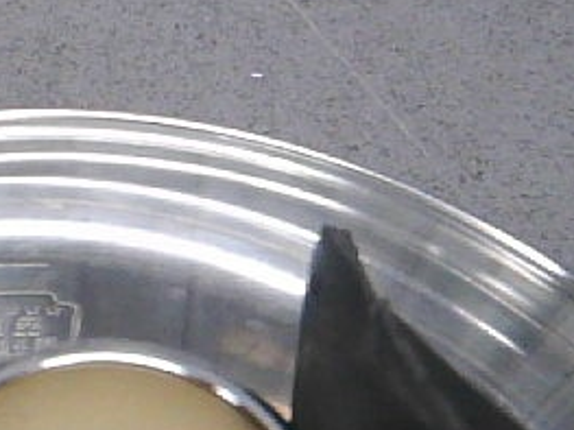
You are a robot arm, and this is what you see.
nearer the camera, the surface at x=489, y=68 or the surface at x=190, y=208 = surface at x=190, y=208
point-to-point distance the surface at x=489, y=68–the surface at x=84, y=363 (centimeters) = 42.9
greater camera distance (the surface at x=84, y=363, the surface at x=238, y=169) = surface at x=238, y=169
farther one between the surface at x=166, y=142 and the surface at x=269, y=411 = surface at x=166, y=142
